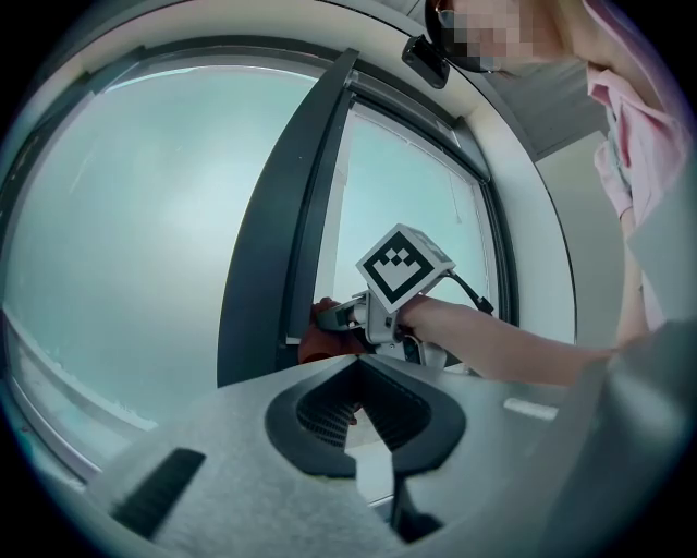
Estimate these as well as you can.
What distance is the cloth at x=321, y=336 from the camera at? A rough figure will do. The depth is 23cm.
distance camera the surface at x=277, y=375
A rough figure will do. Roughly 8cm from the viewpoint.
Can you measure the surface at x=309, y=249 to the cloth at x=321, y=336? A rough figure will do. About 14cm.
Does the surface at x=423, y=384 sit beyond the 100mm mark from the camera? nope
